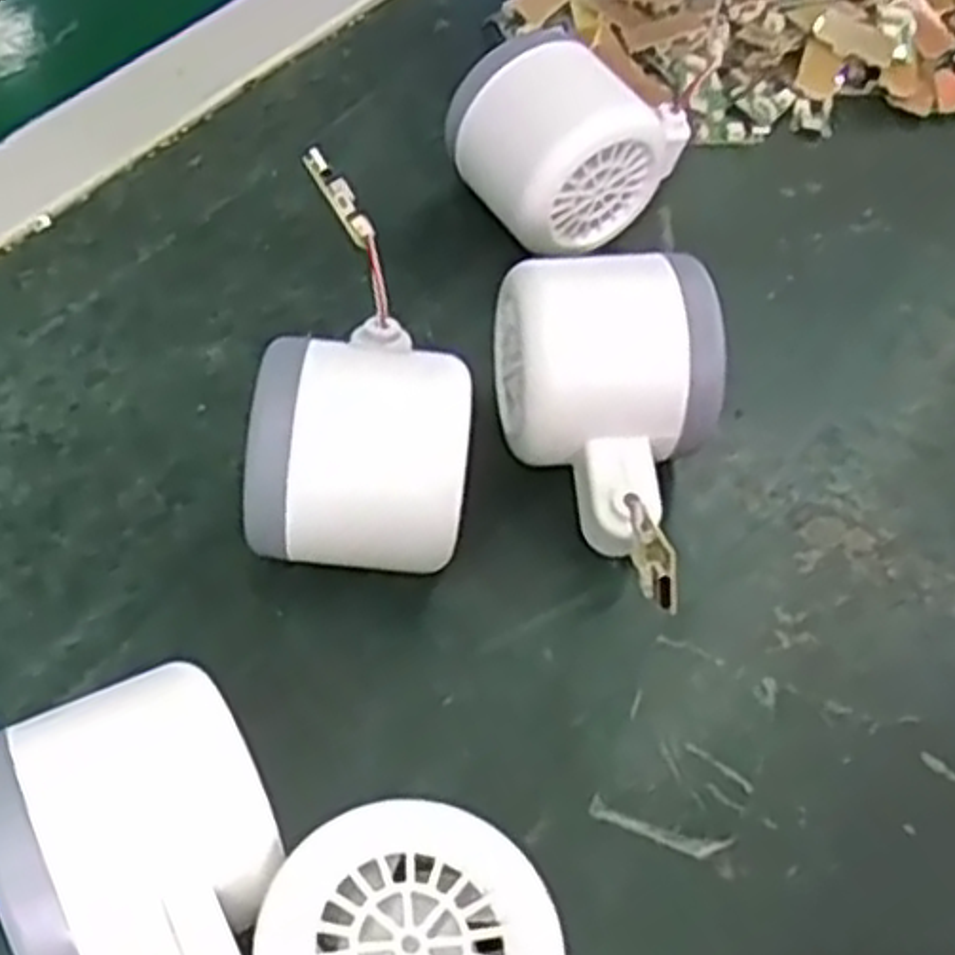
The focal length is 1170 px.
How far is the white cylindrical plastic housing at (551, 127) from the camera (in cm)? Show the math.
Edges: (463, 79), (644, 209)
Physical span ≈ 7.6 cm
Apparent span = √((644 - 463)² + (209 - 79)²) = 223 px
Depth = focal length · physical span / apparent span = 1170 · 7.6 / 223 = 39.9 cm
